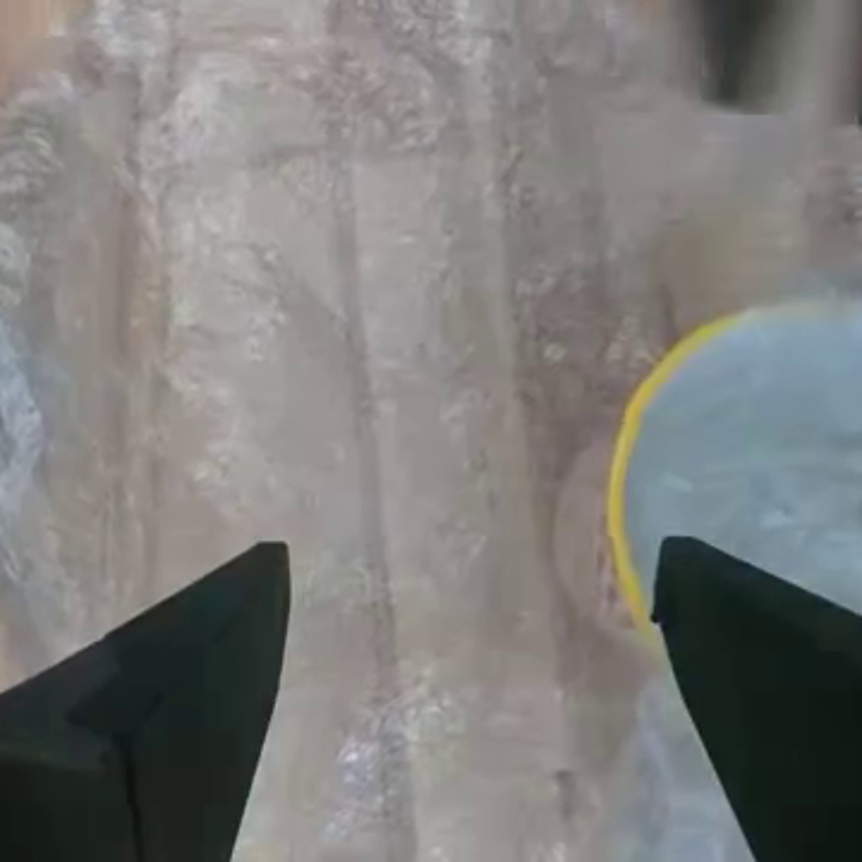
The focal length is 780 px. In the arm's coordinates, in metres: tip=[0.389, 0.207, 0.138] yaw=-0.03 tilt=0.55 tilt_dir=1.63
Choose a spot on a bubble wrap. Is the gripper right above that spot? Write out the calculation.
Bubble wrap: pixel (295, 271)
Where the gripper would land: (450, 578)
Error right in the picture ≈ -0.054 m
Error up in the picture ≈ 0.106 m
Picture right, in the arm's axes = (cos(yaw), sin(yaw)) = (cos(-0.03), sin(-0.03)) = (1.000, -0.030)
Picture up, in the arm's axes = (-sin(yaw), cos(yaw)) = (0.030, 1.000)
Move = error right * picture right + error up * picture up = -0.054 * (1.000, -0.030) + 0.106 * (0.030, 1.000) = (-0.051, 0.108) m
Target = tip + move = (0.389, 0.207) + (-0.051, 0.108) = (0.338, 0.315) m
Length of the move = sqrt((-0.051)^2 + 0.108^2) = 0.119 m
Lined up (within 0.02 m)? 0.119 >= 0.02, so no
